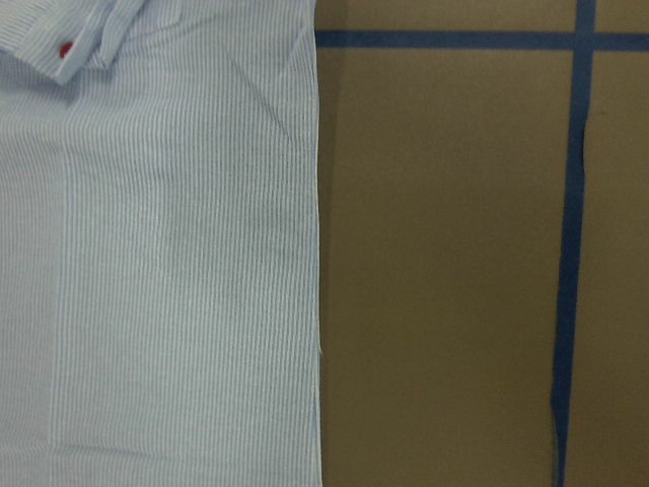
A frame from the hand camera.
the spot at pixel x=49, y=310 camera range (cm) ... 27
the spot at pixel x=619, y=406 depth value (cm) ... 24
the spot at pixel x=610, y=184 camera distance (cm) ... 24
